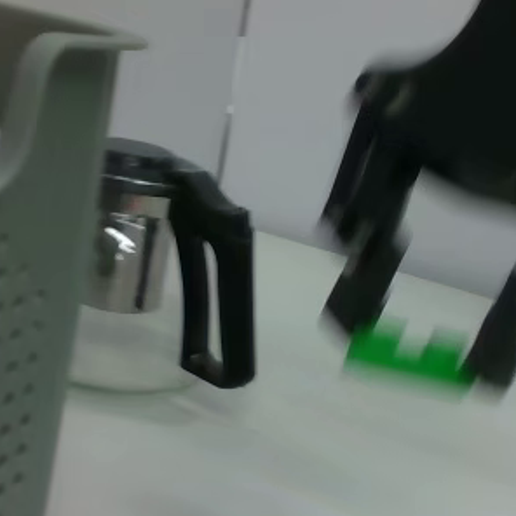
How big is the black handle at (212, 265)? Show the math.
True size: about 10.5 cm
Edges: (210, 177), (217, 386)
Size in the image = sqrt((217 - 210)^2 + (386 - 177)^2) = 209 px
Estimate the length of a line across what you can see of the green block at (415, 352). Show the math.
True size: about 3.7 cm
Edges: (351, 340), (462, 362)
Size in the image = sqrt((462 - 351)^2 + (362 - 340)^2) = 113 px
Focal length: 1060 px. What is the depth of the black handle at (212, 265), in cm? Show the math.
Distance from the camera = focal length * true size / size in the image = 1060 * 10.5 / 209 = 53.3 cm
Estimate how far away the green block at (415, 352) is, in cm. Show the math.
Distance from the camera = focal length * true size / size in the image = 1060 * 3.7 / 113 = 34.7 cm
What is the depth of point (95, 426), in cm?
51.9
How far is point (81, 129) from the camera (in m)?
0.302
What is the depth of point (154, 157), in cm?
53.3
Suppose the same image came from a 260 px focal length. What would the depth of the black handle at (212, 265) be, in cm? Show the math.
Distance from the camera = focal length * true size / size in the image = 260 * 10.5 / 209 = 13.1 cm
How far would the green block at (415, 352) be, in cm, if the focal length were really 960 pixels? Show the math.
Distance from the camera = focal length * true size / size in the image = 960 * 3.7 / 113 = 31.4 cm
